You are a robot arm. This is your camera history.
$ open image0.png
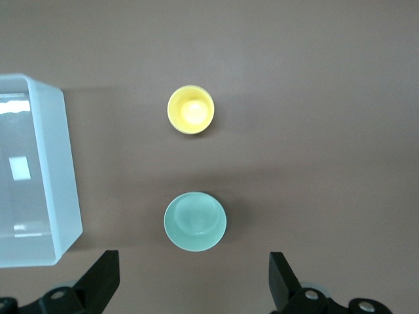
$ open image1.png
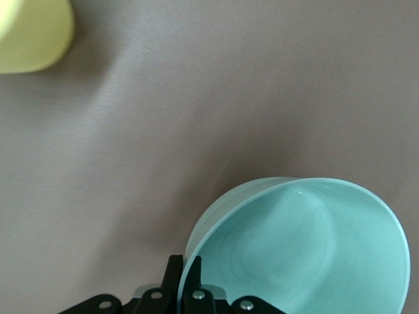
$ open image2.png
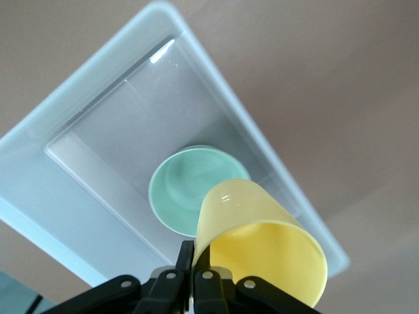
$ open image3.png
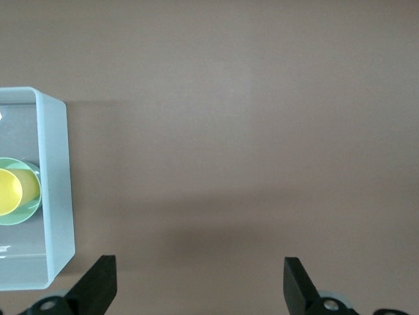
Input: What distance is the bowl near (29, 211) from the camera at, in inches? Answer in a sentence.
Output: The camera sees the bowl near (29, 211) at a depth of 20.3 in.
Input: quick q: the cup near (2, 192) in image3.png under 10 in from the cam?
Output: no
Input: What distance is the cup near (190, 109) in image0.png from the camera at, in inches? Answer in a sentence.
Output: Seen from the camera, the cup near (190, 109) in image0.png lies at a depth of 19.2 in.
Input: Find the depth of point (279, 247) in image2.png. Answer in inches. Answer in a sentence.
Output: The scene depth at point (279, 247) in image2.png is 7.6 in.
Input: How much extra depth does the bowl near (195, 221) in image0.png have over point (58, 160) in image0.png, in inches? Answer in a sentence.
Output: The additional distance from the camera to the bowl near (195, 221) in image0.png, beyond point (58, 160) in image0.png, is 3.0 in.
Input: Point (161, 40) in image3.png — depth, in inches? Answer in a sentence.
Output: Point (161, 40) in image3.png lies at roughly 20.8 in from the camera.
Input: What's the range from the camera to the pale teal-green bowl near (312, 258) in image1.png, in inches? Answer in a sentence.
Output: The pale teal-green bowl near (312, 258) in image1.png lies at roughly 7.8 in from the camera.
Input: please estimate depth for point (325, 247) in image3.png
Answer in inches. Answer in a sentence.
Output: The camera's distance to point (325, 247) in image3.png comes out to 22.1 in.
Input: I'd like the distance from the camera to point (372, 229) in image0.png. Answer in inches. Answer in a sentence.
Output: The range from the camera to point (372, 229) in image0.png is 20.8 in.
